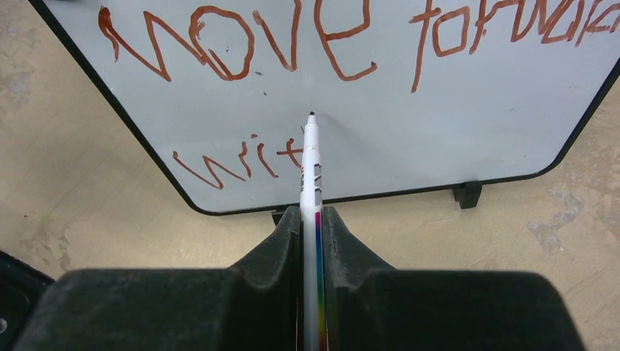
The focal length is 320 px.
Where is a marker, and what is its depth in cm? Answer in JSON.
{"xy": [313, 229], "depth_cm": 11.2}
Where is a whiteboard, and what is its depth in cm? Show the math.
Position in the image: (448, 88)
Endpoints: (115, 107), (595, 107)
Size in pixels = 595 - 115 = 480 px
True size ≈ 29.7 cm
Depth = focal length * true size / size in pixels = 320 * 29.7 / 480 = 19.8 cm
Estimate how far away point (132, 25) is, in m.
0.149
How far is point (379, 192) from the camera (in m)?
0.261
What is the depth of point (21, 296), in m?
0.296
